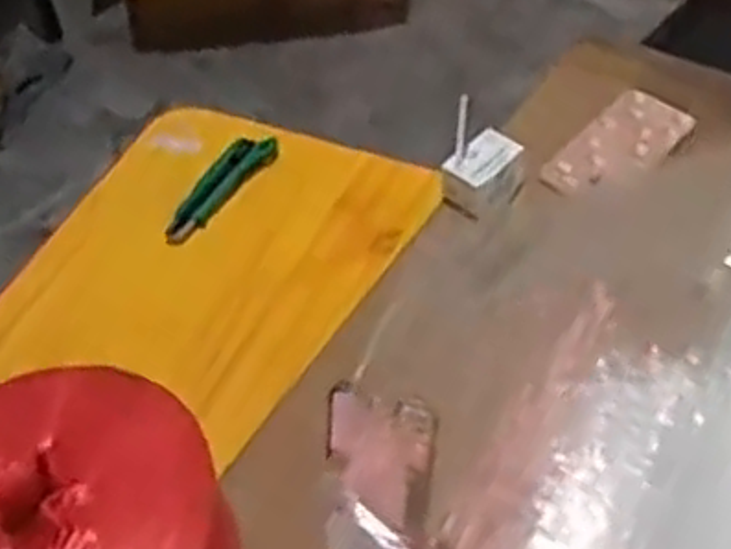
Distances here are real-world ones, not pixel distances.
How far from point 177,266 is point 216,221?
0.214 feet

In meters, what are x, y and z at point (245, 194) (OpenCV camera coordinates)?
(-0.120, -0.080, 1.172)

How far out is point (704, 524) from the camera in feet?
1.812

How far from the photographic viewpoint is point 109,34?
7.584 feet

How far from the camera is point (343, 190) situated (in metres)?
1.169

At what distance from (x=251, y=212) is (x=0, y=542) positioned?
46.0 cm

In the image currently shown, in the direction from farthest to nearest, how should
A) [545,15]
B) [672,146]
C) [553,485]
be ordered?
[545,15] → [672,146] → [553,485]

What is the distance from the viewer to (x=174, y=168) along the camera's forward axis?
1.168m

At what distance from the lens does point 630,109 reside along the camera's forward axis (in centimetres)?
115.4

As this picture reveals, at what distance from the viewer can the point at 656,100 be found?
45.92 inches

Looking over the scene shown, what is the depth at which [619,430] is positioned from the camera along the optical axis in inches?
23.05

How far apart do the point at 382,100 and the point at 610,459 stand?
1.957 m

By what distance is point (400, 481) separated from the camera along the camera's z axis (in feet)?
2.579

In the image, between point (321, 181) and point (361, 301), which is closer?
point (361, 301)

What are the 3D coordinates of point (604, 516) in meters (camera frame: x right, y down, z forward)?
(0.114, 0.115, 0.558)

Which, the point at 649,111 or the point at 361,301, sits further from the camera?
the point at 649,111

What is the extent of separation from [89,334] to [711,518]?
25.67 inches

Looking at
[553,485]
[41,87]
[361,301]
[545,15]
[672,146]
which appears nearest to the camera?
[553,485]

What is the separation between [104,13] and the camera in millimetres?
2319

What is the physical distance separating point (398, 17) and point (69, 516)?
1879mm

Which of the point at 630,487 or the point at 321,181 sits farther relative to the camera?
the point at 321,181

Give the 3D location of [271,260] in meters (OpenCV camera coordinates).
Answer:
(-0.090, -0.013, 1.118)

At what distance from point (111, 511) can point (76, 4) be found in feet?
5.652
